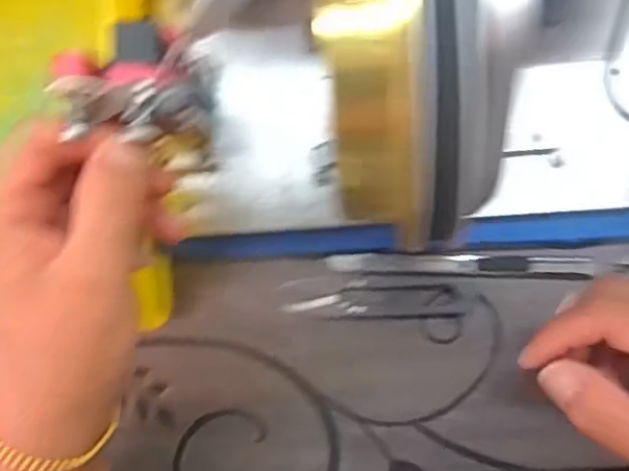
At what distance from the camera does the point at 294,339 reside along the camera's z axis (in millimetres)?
367

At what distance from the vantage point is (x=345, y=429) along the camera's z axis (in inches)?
14.37

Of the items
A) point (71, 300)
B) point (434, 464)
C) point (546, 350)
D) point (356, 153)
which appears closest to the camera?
point (356, 153)

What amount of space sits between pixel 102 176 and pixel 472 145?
13.5cm

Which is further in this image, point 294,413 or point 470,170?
point 294,413

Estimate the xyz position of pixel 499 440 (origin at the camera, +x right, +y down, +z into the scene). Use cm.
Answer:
(10.2, 11.3, 37.0)

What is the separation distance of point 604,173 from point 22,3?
14.80 inches

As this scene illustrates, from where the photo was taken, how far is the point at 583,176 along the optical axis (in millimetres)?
343

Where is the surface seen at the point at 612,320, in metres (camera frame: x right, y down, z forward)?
(0.124, 0.035, 0.278)

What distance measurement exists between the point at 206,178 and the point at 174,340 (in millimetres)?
92

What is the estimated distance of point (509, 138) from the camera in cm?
34.6

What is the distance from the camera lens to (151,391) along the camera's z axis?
1.235ft

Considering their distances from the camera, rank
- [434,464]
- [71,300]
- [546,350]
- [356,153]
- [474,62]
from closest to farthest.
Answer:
[474,62] < [356,153] < [71,300] < [546,350] < [434,464]

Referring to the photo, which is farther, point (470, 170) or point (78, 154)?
point (78, 154)

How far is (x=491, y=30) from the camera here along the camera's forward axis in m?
0.168

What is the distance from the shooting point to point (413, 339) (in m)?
0.365

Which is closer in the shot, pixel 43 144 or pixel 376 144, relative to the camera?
pixel 376 144

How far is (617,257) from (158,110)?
0.833 feet

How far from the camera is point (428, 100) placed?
175 millimetres

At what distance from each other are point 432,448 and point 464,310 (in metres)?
0.077

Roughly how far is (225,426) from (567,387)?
186mm

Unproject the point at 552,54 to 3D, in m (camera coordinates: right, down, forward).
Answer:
(0.127, -0.096, 0.356)

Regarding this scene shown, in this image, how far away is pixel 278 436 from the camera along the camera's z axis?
36.8 cm
